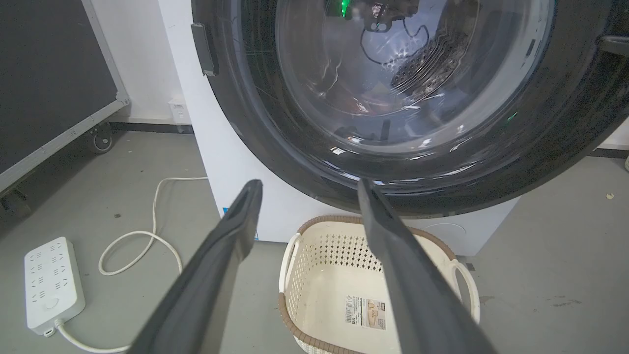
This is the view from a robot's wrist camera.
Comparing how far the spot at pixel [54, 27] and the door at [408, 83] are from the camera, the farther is the spot at pixel [54, 27].
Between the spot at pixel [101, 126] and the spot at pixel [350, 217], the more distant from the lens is the spot at pixel [101, 126].
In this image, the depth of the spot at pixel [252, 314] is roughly 492 millimetres.
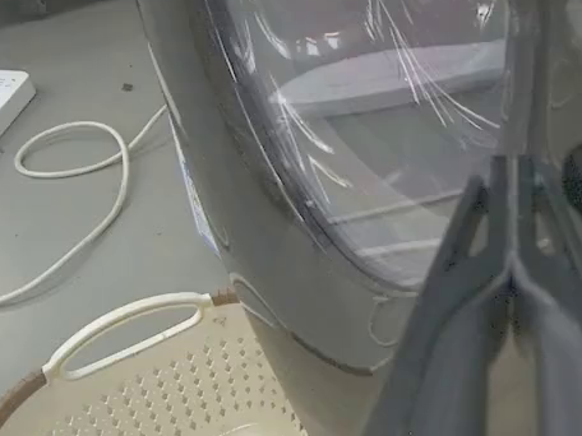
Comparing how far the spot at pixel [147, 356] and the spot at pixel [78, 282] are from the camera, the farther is the spot at pixel [78, 282].
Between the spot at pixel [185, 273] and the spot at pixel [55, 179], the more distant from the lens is the spot at pixel [55, 179].
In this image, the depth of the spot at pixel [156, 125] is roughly 976 millimetres.
